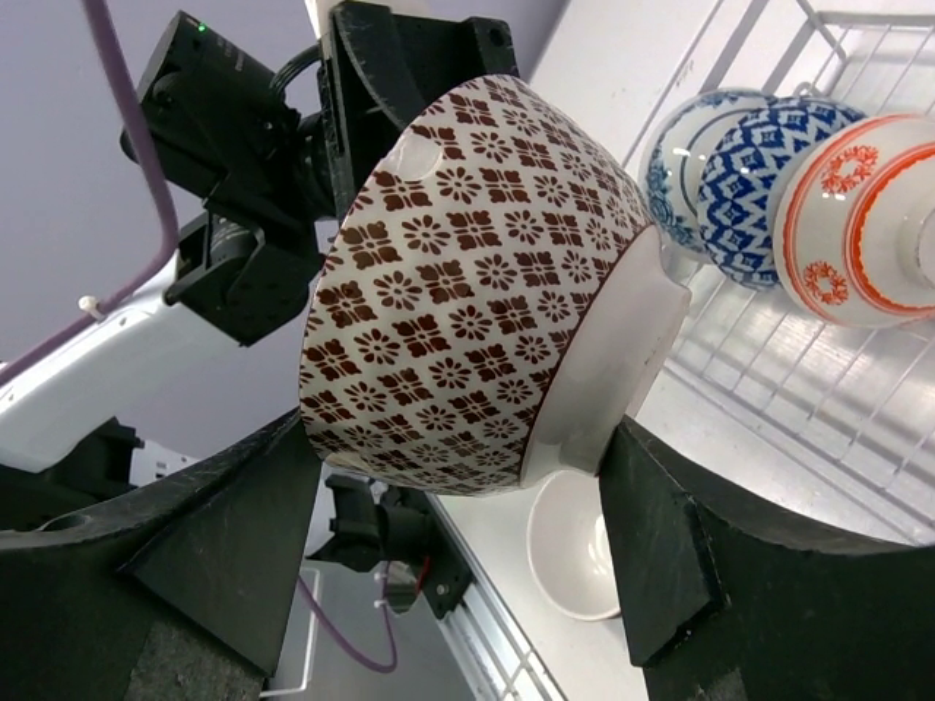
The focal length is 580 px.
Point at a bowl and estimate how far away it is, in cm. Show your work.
Location: (855, 218)
Endpoints: (854, 126), (854, 326)
Span in the image = 326 - 126 = 200 px
Physical span: about 10.2 cm
Distance = focal length * physical span / span in the image = 580 * 10.2 / 200 = 29.6 cm
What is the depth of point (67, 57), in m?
0.57
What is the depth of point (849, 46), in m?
0.43
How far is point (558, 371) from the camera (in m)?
0.12
